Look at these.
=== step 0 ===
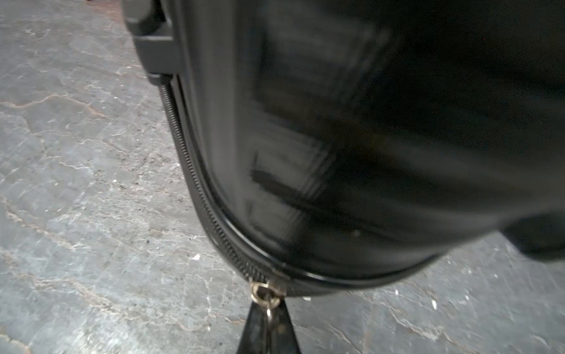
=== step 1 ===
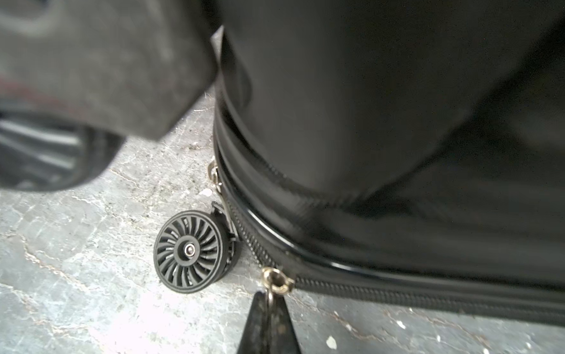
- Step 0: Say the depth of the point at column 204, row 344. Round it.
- 16 cm.
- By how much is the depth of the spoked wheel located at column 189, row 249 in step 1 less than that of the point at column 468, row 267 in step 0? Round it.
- 5 cm.
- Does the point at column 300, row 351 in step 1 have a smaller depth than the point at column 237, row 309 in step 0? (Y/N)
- Y.
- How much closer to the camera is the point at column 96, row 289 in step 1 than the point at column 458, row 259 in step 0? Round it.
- 4 cm.
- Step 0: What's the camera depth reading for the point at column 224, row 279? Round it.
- 18 cm.
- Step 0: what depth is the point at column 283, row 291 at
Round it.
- 9 cm.
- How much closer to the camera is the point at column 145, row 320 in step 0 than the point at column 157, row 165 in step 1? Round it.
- 7 cm.
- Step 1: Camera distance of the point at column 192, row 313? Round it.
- 17 cm.
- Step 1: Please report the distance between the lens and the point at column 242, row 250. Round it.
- 19 cm.
